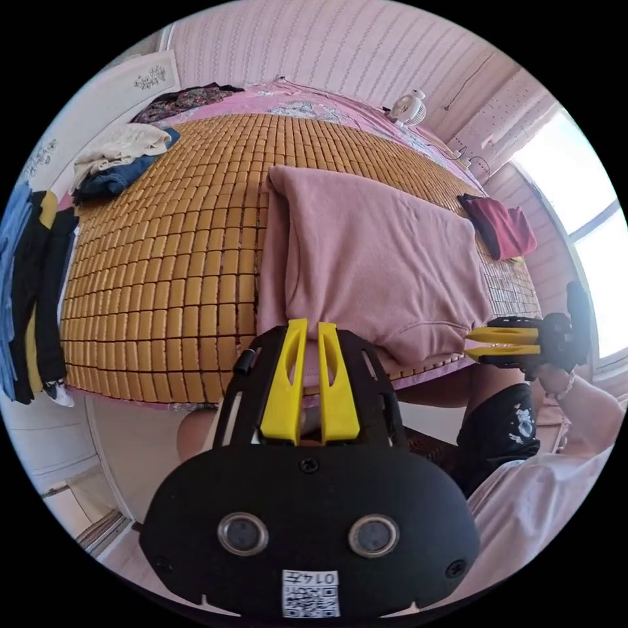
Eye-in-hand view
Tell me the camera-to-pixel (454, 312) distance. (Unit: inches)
10.8 in
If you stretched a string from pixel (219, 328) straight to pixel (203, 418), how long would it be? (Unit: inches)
5.1 in
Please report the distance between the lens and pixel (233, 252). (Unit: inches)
9.8 in
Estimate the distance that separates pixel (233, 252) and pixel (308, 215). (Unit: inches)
4.8 in
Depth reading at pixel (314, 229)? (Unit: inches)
9.3 in
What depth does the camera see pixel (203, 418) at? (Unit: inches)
8.0 in
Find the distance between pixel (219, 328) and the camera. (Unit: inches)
8.6 in
